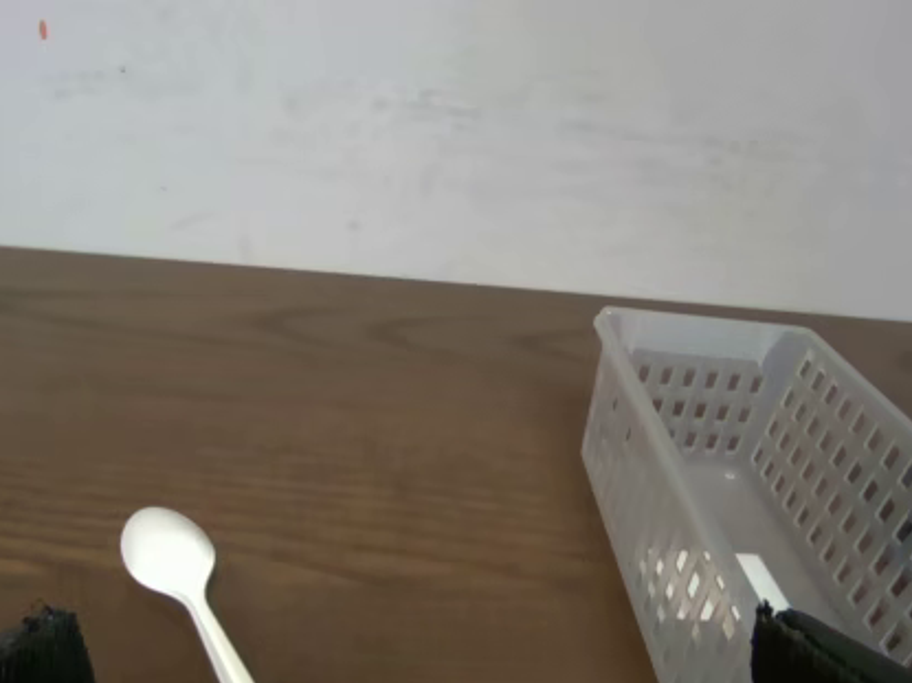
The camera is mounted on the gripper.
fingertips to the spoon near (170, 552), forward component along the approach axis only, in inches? Something like 7.3 inches.
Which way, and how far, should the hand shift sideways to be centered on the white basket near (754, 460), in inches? Looks like 7.8 inches to the right.
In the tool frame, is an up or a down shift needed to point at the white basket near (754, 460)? You'd move down.
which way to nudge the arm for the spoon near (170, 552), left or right Left, no doubt.
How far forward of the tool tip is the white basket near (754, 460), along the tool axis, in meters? That'd be 0.288 meters.
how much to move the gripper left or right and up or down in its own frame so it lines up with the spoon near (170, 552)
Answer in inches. The gripper should go 4.3 inches to the left and 5.2 inches down.
